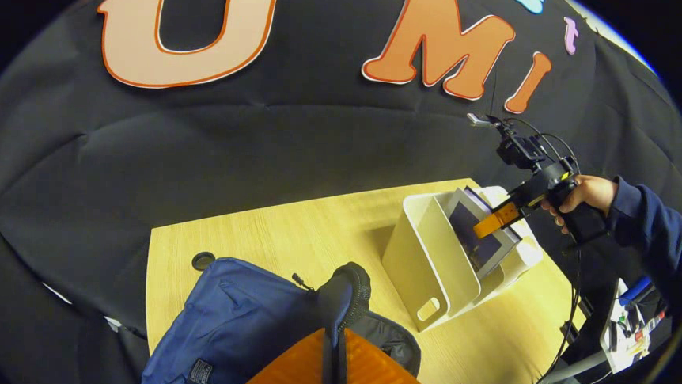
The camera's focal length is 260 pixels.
Is the camera closer to the spot at x=178, y=367 than to the spot at x=420, y=142? yes
How much is the distance from the spot at x=197, y=163 to the spot at x=178, y=367, in mm? 445
Distance, the spot at x=428, y=169 to the spot at x=420, y=142, in mm? 162
